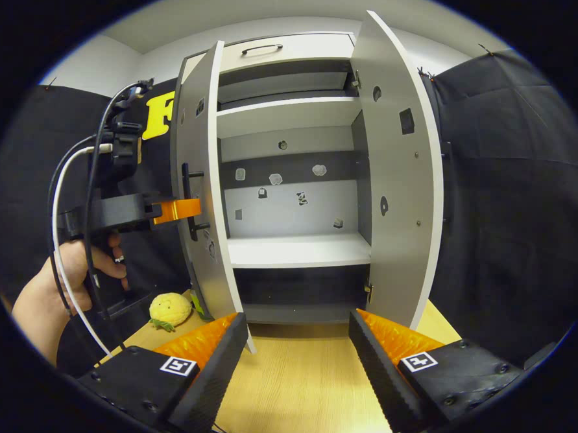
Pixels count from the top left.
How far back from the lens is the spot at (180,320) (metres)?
0.598
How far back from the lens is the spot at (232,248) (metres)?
0.661
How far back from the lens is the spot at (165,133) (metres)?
0.809
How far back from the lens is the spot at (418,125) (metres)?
0.192
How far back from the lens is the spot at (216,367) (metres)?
0.072
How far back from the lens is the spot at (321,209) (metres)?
0.737
